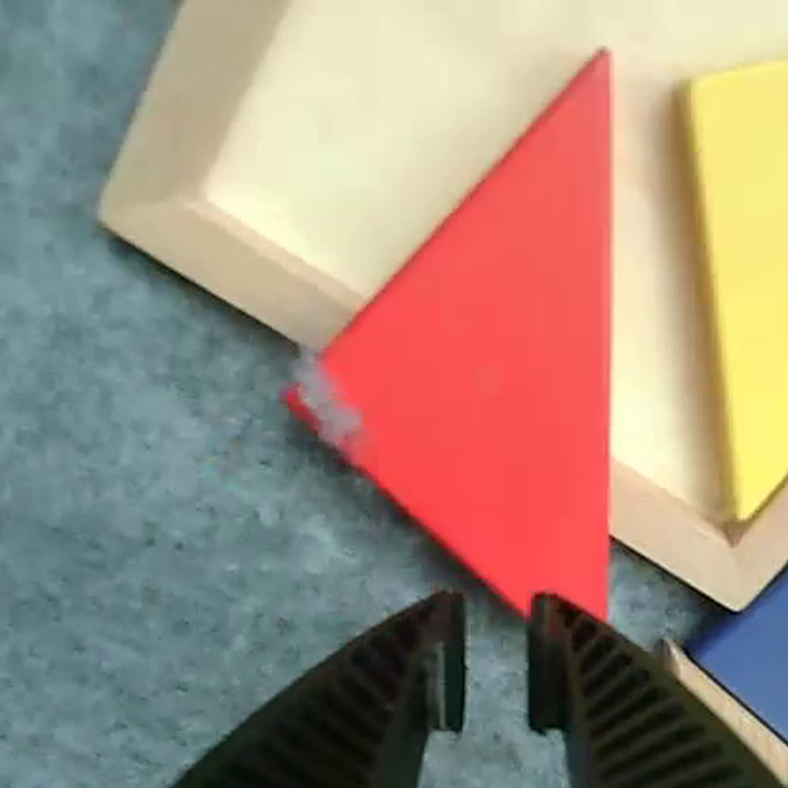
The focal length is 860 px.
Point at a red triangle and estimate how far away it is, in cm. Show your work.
Location: (472, 372)
Edge pixels: (343, 331), (610, 334)
Size in the image = √((610 - 343)² + (334 - 331)²) = 267 px
Actual size ≈ 4.0 cm
Distance = focal length × actual size / size in the image = 860 × 4.0 / 267 = 12.9 cm
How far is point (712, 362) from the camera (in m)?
0.135
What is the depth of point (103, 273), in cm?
13.6
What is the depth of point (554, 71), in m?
0.123
